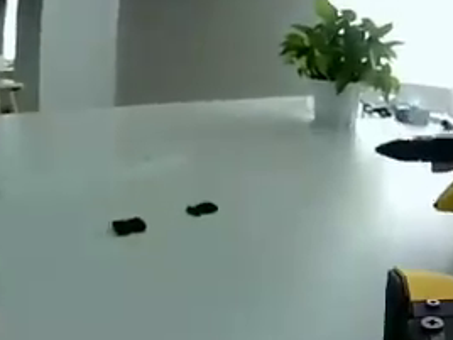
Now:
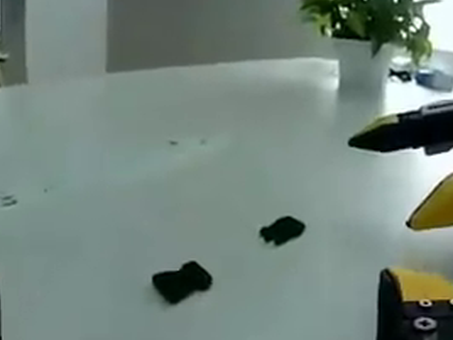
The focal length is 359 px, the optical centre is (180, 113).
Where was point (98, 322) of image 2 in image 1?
[78, 242]
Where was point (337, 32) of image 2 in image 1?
[311, 74]
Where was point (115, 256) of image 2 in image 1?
[94, 216]
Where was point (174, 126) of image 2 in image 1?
[154, 148]
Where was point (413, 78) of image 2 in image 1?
[392, 114]
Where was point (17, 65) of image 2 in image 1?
[30, 93]
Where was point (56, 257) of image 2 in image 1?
[58, 215]
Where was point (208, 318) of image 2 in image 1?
[139, 246]
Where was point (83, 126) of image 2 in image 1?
[85, 145]
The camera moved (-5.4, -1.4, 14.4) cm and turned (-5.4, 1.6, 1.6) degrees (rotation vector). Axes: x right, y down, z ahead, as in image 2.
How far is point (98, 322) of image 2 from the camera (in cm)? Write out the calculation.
Match in image 1: (78, 242)
Lens distortion: too large to triangulate
Depth ~ 14.9 cm
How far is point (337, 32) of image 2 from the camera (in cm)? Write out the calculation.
Match in image 1: (311, 74)
Lens distortion: too large to triangulate
Depth ~ 85.3 cm
